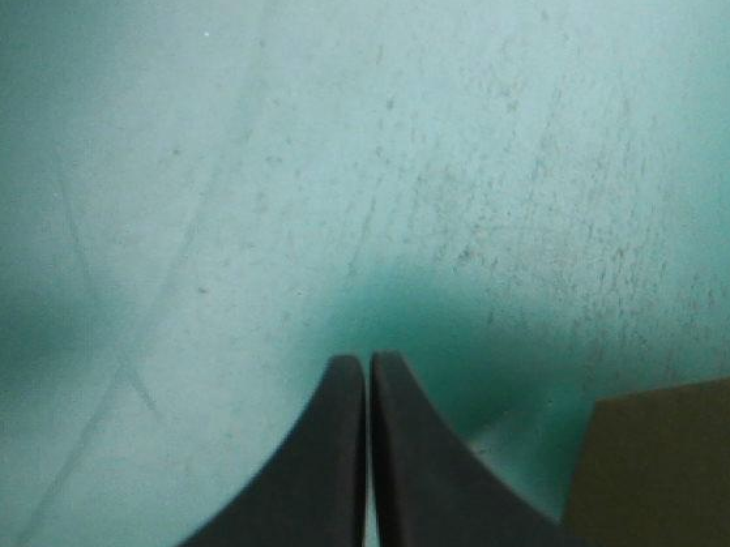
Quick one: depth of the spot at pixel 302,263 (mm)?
259
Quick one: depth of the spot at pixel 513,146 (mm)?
321
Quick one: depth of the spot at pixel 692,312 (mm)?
406
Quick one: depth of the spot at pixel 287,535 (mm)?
67
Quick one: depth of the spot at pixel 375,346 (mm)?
279
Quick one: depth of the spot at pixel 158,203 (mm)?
228
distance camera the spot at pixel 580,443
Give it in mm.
350
